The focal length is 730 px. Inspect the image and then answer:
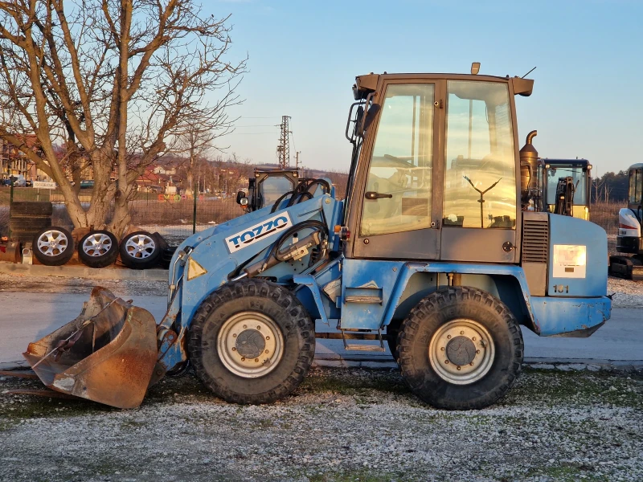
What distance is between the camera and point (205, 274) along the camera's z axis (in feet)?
22.0

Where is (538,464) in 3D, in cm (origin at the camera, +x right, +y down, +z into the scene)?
(152, 157, 509)

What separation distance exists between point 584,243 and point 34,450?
16.1 feet

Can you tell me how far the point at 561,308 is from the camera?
6602mm

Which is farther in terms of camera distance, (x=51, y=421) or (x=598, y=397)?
(x=598, y=397)

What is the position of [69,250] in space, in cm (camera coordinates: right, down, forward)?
(-553, 20, 1594)

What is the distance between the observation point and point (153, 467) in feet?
15.9

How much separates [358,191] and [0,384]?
379 centimetres

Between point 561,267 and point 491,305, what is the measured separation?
2.71 feet

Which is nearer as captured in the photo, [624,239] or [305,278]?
[305,278]

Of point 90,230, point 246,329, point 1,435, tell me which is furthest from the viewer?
point 90,230

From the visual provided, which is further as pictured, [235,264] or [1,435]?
[235,264]

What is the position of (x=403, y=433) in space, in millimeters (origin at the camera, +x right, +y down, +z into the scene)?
(641, 1512, 5707)

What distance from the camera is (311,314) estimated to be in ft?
23.3

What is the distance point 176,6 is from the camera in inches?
707

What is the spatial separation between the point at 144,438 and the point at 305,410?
4.87 feet

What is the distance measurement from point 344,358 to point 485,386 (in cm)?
221

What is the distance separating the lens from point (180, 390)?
6.80 meters

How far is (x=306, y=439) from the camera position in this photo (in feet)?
18.0

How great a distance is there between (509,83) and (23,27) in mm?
13864

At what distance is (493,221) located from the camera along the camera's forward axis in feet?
21.6

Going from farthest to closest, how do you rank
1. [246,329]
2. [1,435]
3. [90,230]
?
[90,230] → [246,329] → [1,435]

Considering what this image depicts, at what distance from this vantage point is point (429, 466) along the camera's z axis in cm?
500
